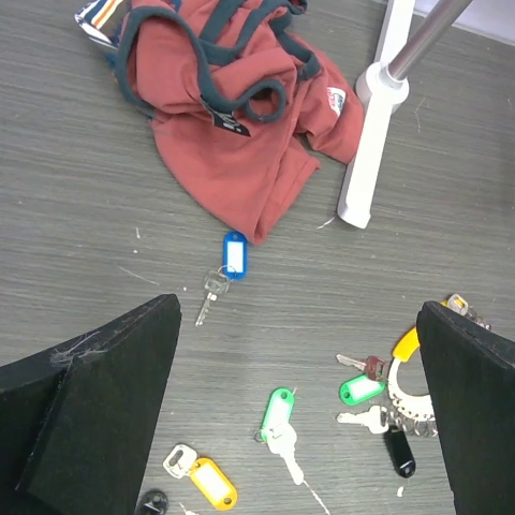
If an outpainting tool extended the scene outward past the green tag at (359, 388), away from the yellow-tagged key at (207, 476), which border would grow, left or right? right
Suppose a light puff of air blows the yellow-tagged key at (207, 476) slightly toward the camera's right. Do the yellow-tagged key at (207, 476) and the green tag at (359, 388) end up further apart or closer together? closer together
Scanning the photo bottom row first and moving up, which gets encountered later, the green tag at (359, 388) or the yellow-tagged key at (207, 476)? the green tag
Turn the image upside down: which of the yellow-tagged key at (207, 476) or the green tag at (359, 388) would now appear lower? the green tag
